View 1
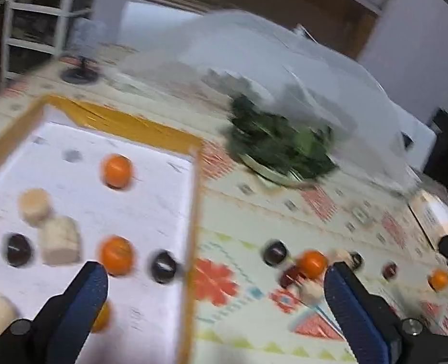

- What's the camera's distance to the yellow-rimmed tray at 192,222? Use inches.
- 12 in
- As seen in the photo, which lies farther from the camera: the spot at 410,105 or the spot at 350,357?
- the spot at 410,105
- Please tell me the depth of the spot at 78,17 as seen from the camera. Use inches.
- 48 in
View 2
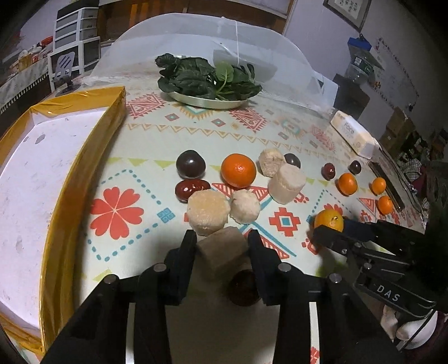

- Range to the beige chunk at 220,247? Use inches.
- 4 in
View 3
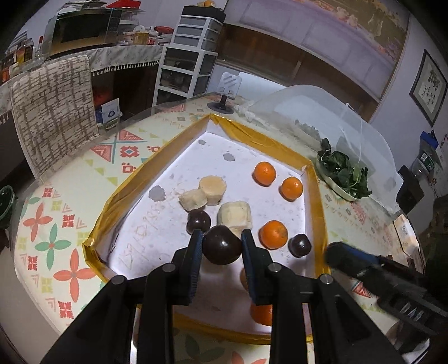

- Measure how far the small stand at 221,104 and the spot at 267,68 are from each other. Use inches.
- 48 in
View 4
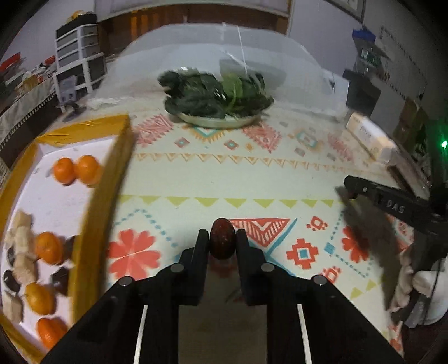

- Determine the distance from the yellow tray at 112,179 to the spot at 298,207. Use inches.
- 8 in
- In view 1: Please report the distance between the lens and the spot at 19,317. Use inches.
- 7 in
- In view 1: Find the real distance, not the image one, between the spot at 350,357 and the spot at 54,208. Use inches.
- 14 in
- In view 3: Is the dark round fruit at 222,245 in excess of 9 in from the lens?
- no
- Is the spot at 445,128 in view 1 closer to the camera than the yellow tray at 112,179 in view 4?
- no
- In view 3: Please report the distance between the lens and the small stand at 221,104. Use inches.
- 19 in
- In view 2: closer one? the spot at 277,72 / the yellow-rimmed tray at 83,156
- the yellow-rimmed tray at 83,156
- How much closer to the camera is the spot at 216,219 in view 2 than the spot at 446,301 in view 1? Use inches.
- 10 in
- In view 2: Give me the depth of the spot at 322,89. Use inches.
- 31 in
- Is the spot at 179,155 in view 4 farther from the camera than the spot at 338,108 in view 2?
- no
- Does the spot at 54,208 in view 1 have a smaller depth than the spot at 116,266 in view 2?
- no
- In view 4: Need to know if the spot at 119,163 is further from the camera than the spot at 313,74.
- no
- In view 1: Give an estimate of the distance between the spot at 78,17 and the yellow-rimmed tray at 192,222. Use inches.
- 57 in
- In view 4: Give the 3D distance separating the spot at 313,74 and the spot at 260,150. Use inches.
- 13 in
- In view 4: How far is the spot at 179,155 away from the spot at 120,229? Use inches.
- 5 in
